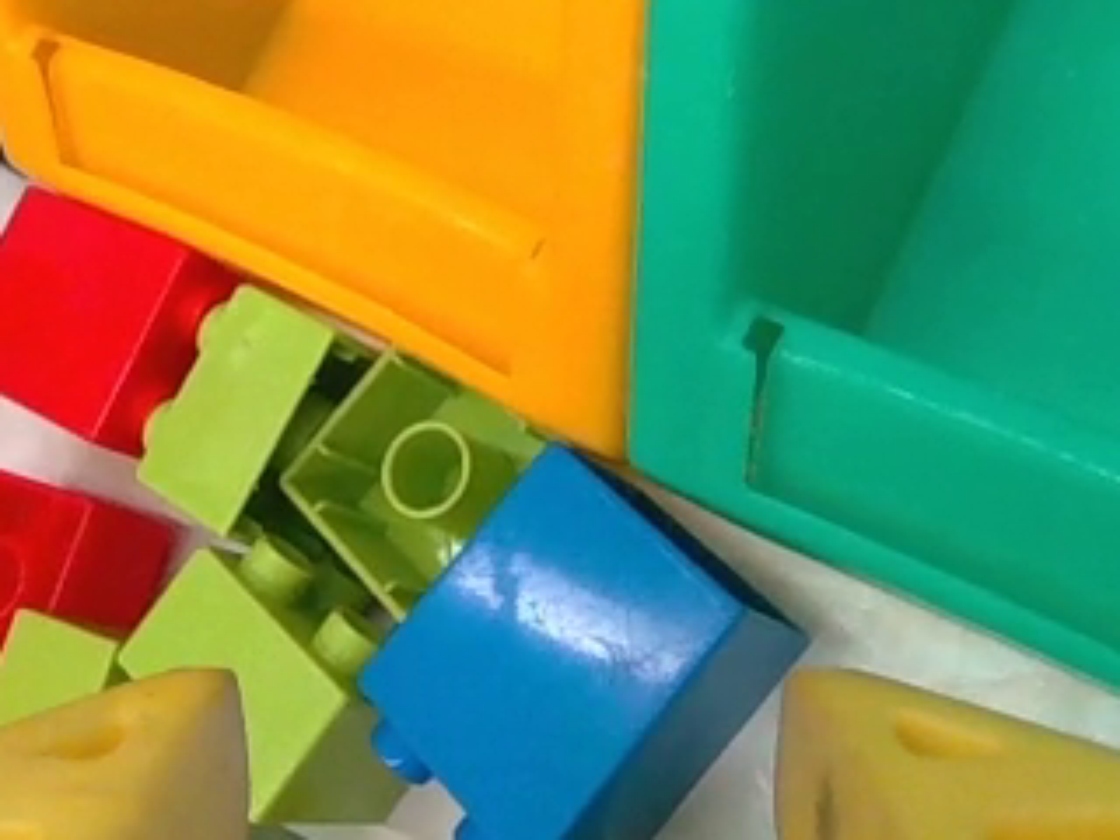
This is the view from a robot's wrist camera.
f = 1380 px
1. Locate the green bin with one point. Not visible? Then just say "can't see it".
column 1030, row 449
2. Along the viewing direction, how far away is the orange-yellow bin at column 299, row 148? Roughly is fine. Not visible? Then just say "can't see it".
185 mm
